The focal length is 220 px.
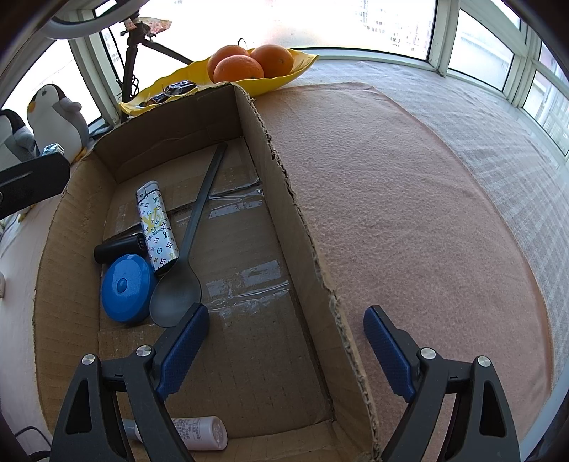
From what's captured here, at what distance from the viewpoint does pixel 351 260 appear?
13.2 cm

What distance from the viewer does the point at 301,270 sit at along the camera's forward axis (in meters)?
0.092

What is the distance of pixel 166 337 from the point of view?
77 mm

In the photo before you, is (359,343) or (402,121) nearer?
(359,343)

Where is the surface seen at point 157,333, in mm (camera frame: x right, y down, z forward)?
(-80, 54, 111)

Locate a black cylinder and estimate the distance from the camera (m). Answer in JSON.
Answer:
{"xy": [117, 247], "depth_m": 0.131}

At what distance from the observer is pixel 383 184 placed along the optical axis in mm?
161

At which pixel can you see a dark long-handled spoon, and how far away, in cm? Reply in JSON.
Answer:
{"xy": [188, 241], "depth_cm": 14.0}

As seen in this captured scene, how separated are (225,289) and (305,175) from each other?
106 mm

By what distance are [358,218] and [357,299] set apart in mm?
57

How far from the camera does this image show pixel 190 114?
0.525 feet

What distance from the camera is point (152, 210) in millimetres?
139

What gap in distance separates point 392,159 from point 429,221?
7.1 cm

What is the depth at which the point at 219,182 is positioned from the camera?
0.164m

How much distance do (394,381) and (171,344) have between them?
9.1 cm

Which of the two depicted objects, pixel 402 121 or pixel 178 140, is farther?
pixel 402 121

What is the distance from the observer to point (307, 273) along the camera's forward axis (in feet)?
0.271

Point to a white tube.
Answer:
[199,431]

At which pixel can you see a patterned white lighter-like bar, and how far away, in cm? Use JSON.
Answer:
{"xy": [157, 226], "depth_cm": 13.4}

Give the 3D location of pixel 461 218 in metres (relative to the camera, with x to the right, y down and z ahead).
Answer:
(0.150, -0.025, 0.144)

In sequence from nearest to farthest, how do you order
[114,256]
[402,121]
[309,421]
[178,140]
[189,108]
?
[309,421], [114,256], [189,108], [178,140], [402,121]

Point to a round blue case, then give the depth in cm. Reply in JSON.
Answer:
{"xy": [125, 287], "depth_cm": 11.4}
